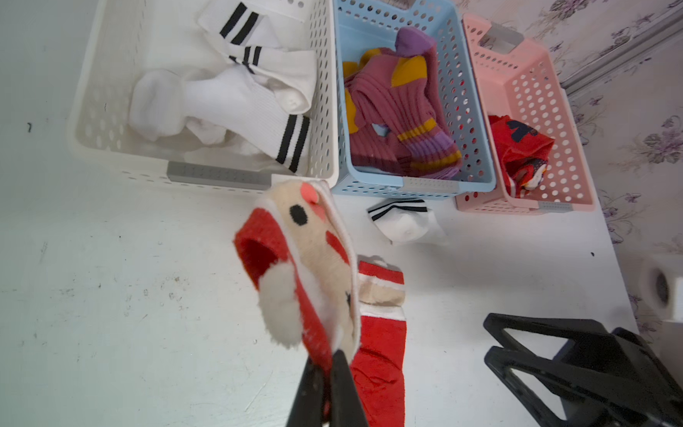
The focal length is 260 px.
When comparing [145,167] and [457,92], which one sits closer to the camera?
[145,167]

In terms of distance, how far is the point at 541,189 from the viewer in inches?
19.47

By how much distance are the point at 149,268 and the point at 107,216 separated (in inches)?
2.40

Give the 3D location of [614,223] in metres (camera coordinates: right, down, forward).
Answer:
(0.636, 0.023, 0.642)

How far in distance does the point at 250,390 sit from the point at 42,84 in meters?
0.350

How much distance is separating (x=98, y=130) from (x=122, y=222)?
0.083 m

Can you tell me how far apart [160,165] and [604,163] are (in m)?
0.906

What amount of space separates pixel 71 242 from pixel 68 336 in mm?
77

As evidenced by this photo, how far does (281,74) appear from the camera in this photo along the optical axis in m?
0.278

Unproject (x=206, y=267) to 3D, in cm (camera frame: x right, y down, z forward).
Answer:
(-14.0, 5.3, 26.1)

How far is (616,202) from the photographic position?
25.22 inches

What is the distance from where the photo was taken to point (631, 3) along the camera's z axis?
0.537 metres

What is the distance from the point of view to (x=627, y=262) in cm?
62.1

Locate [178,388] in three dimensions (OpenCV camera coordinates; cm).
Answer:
(-15.0, 15.0, 22.8)

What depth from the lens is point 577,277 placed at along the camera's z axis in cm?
50.5

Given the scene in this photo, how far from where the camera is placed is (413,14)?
0.421 meters

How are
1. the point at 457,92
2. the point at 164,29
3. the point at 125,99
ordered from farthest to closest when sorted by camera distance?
the point at 457,92, the point at 164,29, the point at 125,99

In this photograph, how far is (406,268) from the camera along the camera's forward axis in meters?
0.359

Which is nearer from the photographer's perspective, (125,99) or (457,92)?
(125,99)

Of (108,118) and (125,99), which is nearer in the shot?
(108,118)

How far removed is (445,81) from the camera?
418 millimetres

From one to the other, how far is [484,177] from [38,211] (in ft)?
1.573

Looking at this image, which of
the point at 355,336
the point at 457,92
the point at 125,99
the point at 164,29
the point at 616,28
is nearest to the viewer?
the point at 355,336
